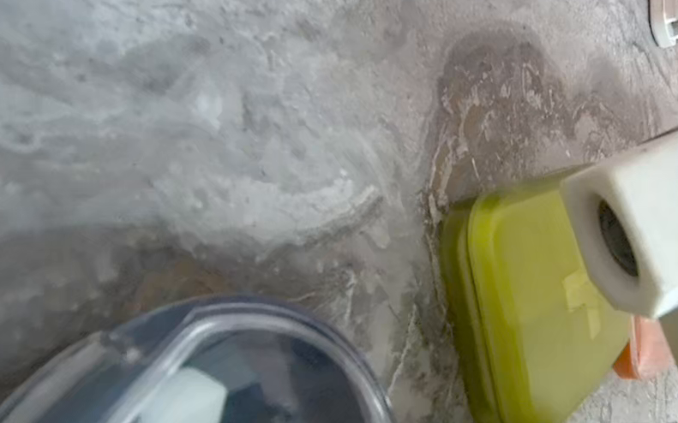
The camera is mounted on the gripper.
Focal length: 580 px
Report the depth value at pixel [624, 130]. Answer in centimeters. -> about 28.6 cm
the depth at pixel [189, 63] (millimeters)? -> about 119 mm
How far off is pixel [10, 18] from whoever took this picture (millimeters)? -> about 102 mm
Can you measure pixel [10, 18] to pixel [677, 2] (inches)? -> about 14.2 in
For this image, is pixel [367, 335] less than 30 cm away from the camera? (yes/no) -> yes
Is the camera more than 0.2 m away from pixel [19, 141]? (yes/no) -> no
